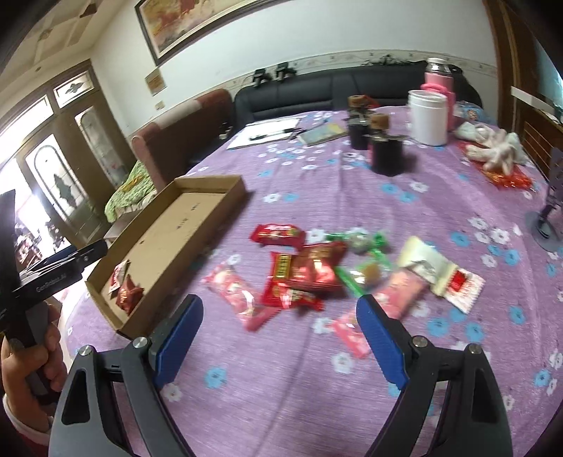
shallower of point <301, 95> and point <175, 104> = point <301, 95>
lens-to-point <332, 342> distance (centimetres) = 16.5
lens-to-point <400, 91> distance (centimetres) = 98.0
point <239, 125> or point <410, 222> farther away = point <239, 125>
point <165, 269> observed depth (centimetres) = 23.3
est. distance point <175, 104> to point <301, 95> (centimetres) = 155.9
